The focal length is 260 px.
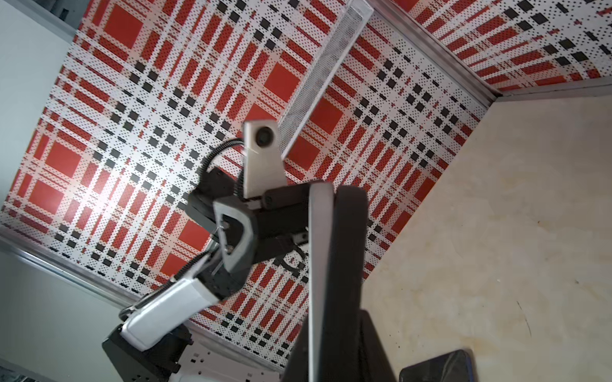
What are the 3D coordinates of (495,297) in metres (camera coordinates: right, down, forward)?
(0.286, 0.151, 0.368)

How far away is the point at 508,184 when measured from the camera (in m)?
0.446

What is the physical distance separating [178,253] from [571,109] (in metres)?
0.971

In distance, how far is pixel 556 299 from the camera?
0.295m

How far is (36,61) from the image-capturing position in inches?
28.24

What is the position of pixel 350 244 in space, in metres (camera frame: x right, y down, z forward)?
(0.012, 0.013, 0.070)

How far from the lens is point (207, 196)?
34.4 centimetres

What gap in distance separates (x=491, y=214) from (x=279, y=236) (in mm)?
405

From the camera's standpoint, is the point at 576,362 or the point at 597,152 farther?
the point at 597,152

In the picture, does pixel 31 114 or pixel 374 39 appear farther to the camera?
pixel 31 114

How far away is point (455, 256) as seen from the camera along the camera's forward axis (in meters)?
0.479

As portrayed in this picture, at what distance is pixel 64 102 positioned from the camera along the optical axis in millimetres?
712

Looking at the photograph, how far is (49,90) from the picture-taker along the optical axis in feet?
2.350

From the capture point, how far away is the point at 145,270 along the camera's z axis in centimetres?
82.5

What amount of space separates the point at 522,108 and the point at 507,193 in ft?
0.682

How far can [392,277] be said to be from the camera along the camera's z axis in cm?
63.2

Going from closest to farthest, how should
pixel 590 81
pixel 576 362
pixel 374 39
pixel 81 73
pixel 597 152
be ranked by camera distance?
pixel 576 362
pixel 597 152
pixel 590 81
pixel 374 39
pixel 81 73

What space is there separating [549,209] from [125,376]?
0.705 m

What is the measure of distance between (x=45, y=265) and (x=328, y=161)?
32.54 inches

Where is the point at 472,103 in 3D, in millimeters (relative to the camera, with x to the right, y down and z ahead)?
(465, -229, 675)

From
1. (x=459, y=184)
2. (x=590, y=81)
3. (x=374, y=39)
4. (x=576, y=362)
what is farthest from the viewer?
(x=374, y=39)

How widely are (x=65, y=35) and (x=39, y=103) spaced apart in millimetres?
173
